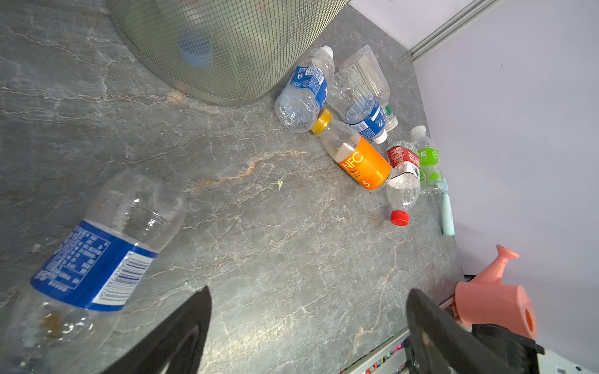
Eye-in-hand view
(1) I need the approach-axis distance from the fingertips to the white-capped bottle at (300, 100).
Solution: 236 mm.
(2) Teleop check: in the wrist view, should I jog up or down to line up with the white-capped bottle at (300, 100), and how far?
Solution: Up 55 mm.
